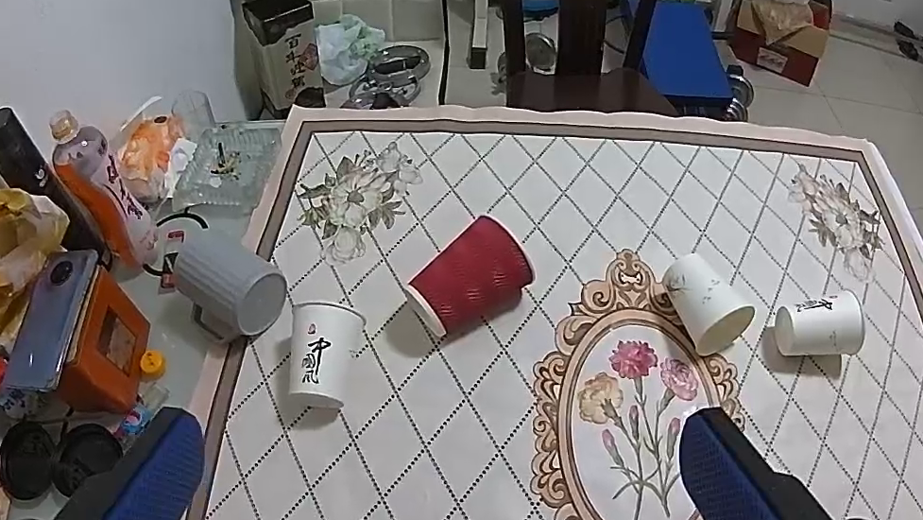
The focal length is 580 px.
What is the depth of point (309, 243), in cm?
64.8
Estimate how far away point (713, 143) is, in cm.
71.5
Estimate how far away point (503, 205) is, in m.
0.665
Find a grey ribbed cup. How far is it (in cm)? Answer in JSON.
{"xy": [231, 285], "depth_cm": 52.9}
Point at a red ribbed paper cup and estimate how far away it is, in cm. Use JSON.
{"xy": [478, 276], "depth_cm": 53.5}
